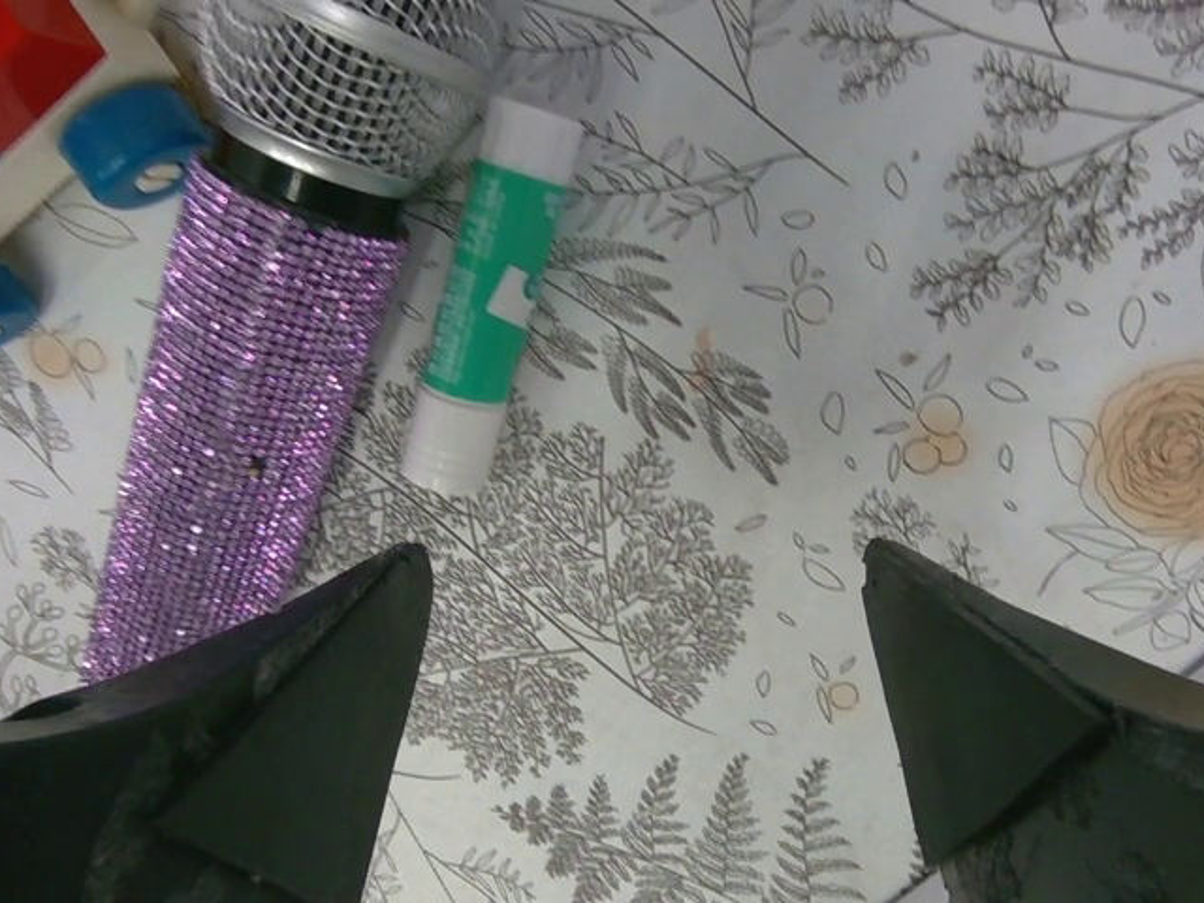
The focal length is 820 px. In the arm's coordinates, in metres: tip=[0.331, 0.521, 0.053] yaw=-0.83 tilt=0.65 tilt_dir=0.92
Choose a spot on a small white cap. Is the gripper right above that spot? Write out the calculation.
Small white cap: pixel (456, 427)
Spot straight below the gripper: (671, 496)
Gap right in the picture ≈ -0.044 m
Gap up in the picture ≈ 0.020 m
Picture right, in the arm's axes = (cos(yaw), sin(yaw)) = (cos(-0.83), sin(-0.83)) = (0.675, -0.738)
Picture up, in the arm's axes = (-sin(yaw), cos(yaw)) = (0.738, 0.675)
Move = gap right × picture right + gap up × picture up = -0.044 × (0.675, -0.738) + 0.020 × (0.738, 0.675) = (-0.015, 0.046) m
New position = tip + move = (0.331, 0.521) + (-0.015, 0.046) = (0.316, 0.567) m
Length of the move = √((-0.015)² + 0.046²) = 0.048 m
Lined up (within 0.02 m)? 0.048 ≥ 0.02, so no
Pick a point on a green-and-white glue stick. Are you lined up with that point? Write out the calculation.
Green-and-white glue stick: pixel (527, 136)
Spot straight below the gripper: (671, 496)
Gap right in the picture ≈ -0.025 m
Gap up in the picture ≈ 0.077 m
Picture right, in the arm's axes = (cos(yaw), sin(yaw)) = (cos(-0.83), sin(-0.83)) = (0.675, -0.738)
Picture up, in the arm's axes = (-sin(yaw), cos(yaw)) = (0.738, 0.675)
Move = gap right × picture right + gap up × picture up = -0.025 × (0.675, -0.738) + 0.077 × (0.738, 0.675) = (0.040, 0.070) m
New position = tip + move = (0.331, 0.521) + (0.040, 0.070) = (0.371, 0.591) m
Length of the move = √(0.040² + 0.070²) = 0.081 m
Lined up (within 0.02 m)? 0.081 ≥ 0.02, so no
